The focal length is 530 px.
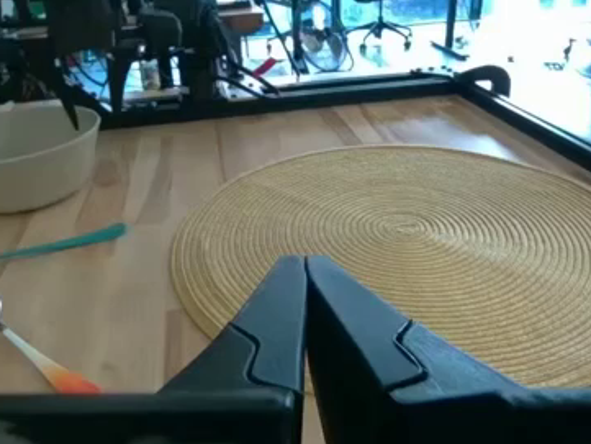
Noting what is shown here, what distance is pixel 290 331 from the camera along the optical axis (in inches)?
2.88

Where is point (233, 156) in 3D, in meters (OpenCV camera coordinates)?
(-0.072, -0.076, 0.606)

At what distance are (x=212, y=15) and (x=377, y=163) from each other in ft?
0.982

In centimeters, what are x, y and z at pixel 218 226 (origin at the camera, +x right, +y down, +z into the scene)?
(-6.7, 0.4, 46.0)

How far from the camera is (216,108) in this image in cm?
72.7

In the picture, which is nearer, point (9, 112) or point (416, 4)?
point (9, 112)

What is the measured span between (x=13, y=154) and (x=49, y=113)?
64mm

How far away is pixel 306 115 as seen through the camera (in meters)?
0.720

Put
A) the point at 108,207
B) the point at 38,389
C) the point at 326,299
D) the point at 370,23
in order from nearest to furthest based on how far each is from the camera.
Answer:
the point at 326,299 < the point at 38,389 < the point at 108,207 < the point at 370,23

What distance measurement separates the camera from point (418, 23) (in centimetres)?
479.8

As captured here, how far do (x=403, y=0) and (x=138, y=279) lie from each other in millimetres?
4863

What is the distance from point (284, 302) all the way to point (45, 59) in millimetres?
478

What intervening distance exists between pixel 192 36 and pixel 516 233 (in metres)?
0.464

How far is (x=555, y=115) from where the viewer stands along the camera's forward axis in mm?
3352

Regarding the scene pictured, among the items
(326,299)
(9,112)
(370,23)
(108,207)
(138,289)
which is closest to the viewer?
(326,299)

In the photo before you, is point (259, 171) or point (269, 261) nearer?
point (269, 261)

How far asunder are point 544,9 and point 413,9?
1094mm

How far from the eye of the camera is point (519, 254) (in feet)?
1.329

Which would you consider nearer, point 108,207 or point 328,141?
point 108,207

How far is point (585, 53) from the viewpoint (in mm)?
4118

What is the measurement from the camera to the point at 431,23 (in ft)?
15.800

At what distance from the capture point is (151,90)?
76.5 cm

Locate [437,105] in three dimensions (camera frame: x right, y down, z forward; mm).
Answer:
(194, -160, 734)
